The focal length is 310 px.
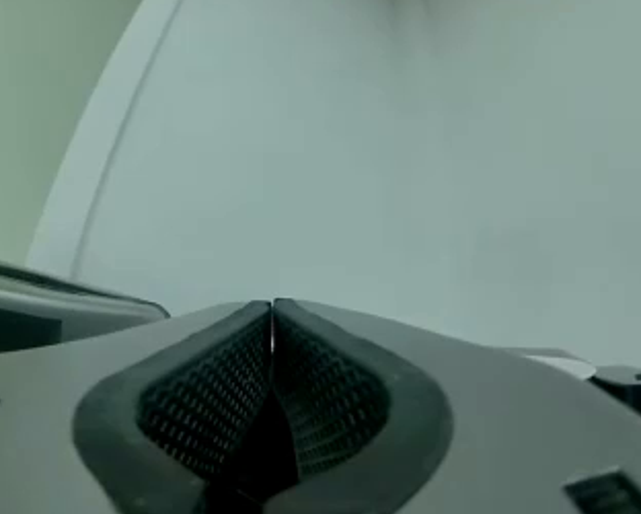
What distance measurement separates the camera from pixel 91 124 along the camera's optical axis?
551 millimetres

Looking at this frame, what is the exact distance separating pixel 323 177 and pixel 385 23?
0.925 meters

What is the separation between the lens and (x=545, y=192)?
2.558 ft

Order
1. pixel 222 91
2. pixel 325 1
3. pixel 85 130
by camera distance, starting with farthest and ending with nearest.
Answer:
pixel 325 1, pixel 222 91, pixel 85 130

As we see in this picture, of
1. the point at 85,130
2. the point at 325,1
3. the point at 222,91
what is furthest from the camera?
the point at 325,1

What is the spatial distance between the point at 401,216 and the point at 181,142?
0.764m

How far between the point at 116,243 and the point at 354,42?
1139 millimetres

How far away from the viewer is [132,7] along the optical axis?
2.225ft

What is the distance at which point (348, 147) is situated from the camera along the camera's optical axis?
3.224 ft

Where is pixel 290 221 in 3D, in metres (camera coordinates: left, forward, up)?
(0.080, 0.847, 0.095)

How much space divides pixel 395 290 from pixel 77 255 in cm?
89.2

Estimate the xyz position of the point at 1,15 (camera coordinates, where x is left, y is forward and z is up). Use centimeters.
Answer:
(96.5, 44.0, 63.1)

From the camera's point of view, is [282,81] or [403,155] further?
[403,155]

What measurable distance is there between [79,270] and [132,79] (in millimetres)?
482

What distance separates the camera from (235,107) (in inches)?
30.13

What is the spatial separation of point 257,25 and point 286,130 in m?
0.399

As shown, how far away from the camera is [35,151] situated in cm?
57.9

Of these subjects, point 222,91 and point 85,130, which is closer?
point 85,130

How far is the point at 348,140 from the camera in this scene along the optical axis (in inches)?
38.81

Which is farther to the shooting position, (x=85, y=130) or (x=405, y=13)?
(x=405, y=13)

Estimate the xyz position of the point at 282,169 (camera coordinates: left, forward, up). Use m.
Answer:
(0.105, 0.842, 0.240)

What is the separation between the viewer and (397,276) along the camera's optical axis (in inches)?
41.53

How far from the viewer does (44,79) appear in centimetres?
56.2
